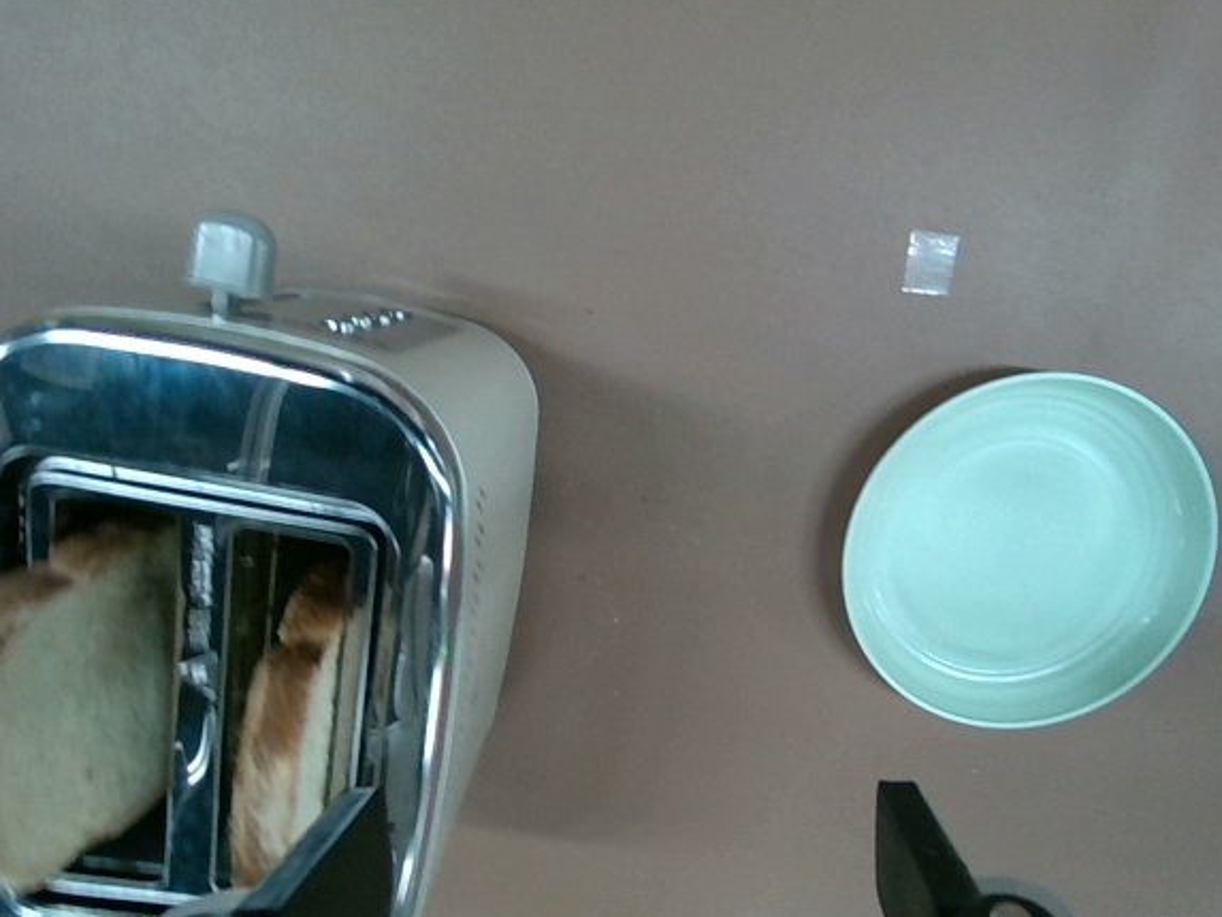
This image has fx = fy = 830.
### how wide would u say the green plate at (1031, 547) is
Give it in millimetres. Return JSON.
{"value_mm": 197}

